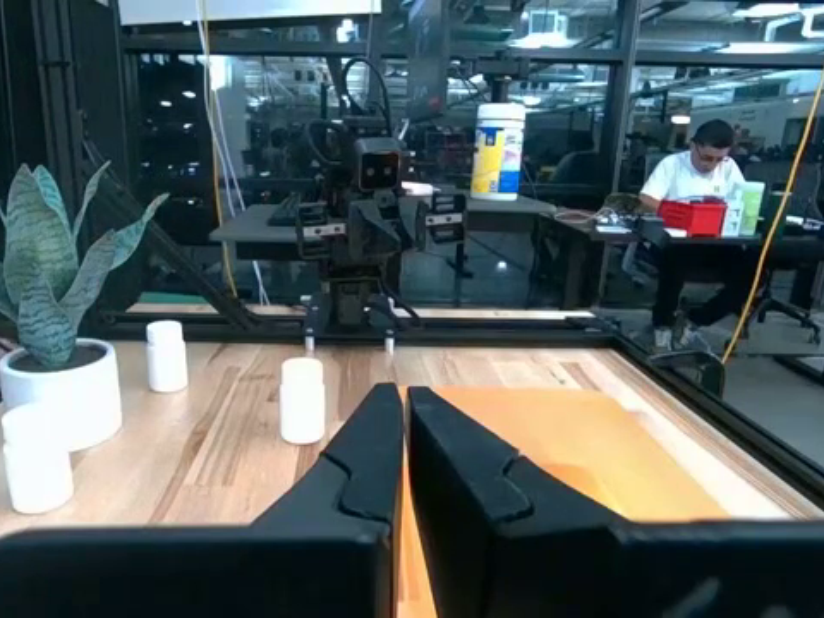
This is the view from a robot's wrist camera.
Operator: Can you confirm the bottle at x=35, y=454 lies to the right of the end effector?
Robot: No
Operator: The gripper must shift which way to line up with the white pot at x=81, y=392, left or right?
Robot: Left
Operator: Up or down, in the image from the gripper's camera, to point the fingers at the bottle at x=35, y=454?
Robot: Down
